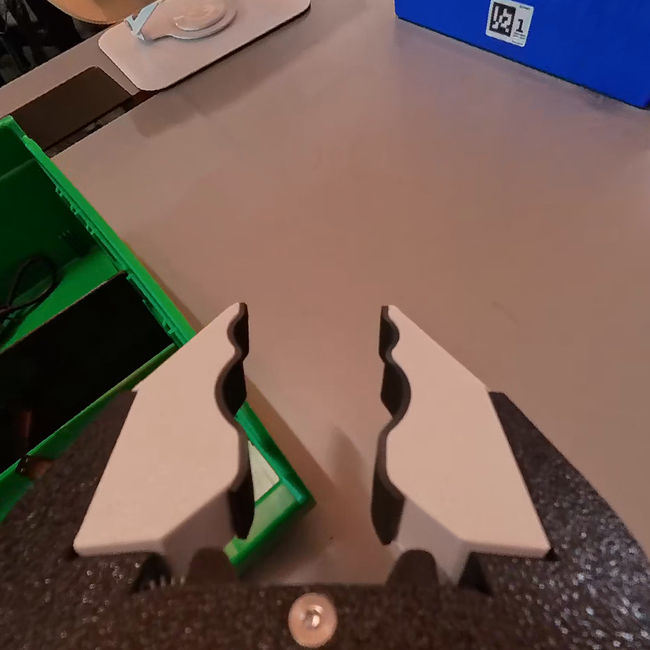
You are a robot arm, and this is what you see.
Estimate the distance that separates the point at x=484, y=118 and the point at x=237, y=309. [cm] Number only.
32.6
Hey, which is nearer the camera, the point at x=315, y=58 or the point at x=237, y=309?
point at x=237, y=309
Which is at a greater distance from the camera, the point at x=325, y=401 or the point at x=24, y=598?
point at x=325, y=401
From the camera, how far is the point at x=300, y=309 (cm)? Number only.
28.1
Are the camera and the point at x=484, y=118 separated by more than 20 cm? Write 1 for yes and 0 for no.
1
